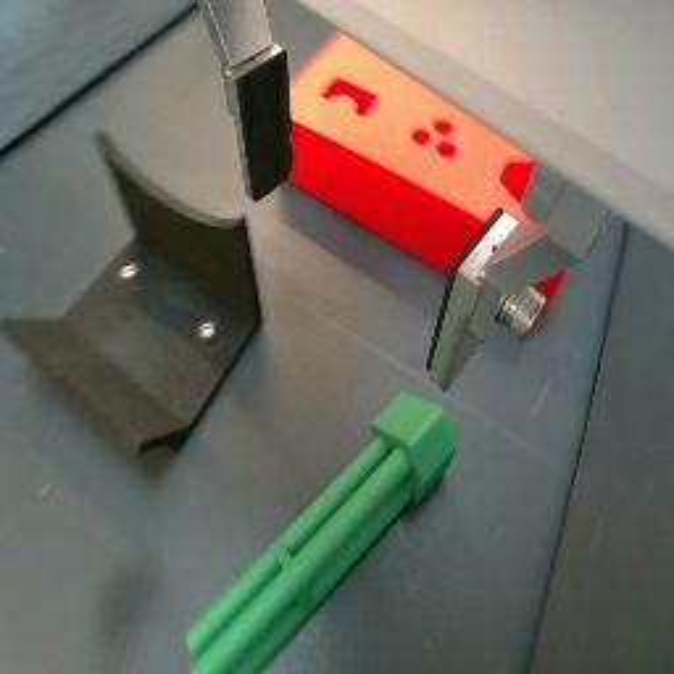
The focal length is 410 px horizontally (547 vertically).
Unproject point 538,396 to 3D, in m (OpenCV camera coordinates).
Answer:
(0.136, 0.029, 0.265)

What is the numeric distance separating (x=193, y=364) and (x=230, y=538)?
0.088 meters

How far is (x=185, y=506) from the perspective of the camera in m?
0.235

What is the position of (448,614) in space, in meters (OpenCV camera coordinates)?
(0.062, 0.108, 0.211)

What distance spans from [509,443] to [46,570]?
269mm

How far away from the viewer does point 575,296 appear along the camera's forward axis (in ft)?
0.984

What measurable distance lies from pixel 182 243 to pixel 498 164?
22.3 cm

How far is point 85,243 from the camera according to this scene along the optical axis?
1.065ft

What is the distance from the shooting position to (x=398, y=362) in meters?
0.276

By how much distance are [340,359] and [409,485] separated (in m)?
0.083

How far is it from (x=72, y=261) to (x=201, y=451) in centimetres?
16.8

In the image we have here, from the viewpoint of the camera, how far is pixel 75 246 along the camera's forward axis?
1.059 ft

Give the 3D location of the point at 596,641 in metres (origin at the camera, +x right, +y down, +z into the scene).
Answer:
(0.119, 0.102, 0.182)

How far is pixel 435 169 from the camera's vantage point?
0.935 feet

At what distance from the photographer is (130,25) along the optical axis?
0.440 meters

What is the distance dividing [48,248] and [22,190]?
67mm

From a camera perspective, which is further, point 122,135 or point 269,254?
point 122,135

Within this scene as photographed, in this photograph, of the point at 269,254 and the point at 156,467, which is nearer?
the point at 156,467

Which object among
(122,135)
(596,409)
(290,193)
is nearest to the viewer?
(596,409)

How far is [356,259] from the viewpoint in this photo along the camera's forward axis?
1.037 ft

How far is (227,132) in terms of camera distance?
0.386 metres

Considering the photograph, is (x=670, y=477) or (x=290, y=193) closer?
(x=670, y=477)

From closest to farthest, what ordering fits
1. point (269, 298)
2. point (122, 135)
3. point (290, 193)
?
1. point (269, 298)
2. point (290, 193)
3. point (122, 135)
